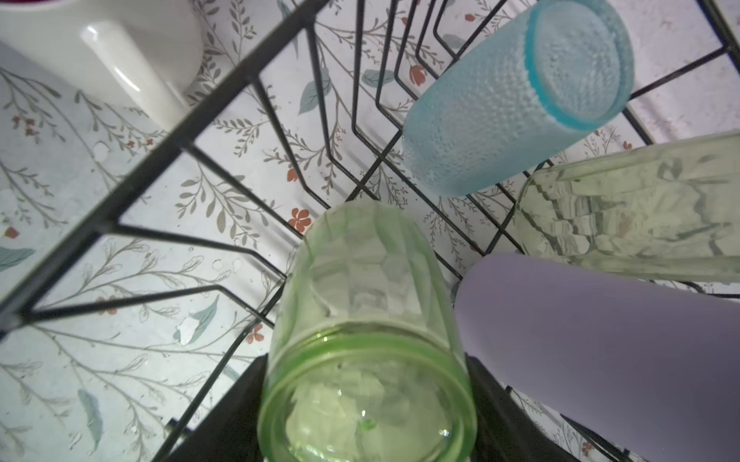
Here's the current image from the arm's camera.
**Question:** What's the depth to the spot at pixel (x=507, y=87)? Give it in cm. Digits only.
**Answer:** 10.6

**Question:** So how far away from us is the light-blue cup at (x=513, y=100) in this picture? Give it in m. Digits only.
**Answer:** 0.105

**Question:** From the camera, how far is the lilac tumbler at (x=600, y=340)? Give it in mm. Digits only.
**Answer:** 108

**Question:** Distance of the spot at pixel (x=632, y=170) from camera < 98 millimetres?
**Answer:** no

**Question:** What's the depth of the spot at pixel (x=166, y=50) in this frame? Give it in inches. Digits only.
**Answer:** 5.3

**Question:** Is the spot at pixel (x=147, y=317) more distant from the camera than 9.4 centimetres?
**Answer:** yes

